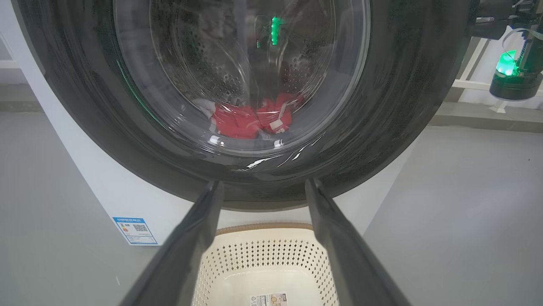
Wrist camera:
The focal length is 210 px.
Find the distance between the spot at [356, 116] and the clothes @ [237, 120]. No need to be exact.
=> 20 centimeters.
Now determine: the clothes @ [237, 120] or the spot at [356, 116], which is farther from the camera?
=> The clothes @ [237, 120].
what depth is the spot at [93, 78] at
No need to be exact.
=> 25 centimeters.
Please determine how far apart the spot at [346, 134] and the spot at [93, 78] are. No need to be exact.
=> 34 centimeters.
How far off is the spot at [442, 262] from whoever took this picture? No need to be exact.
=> 51 centimeters.
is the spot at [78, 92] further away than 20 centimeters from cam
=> Yes.
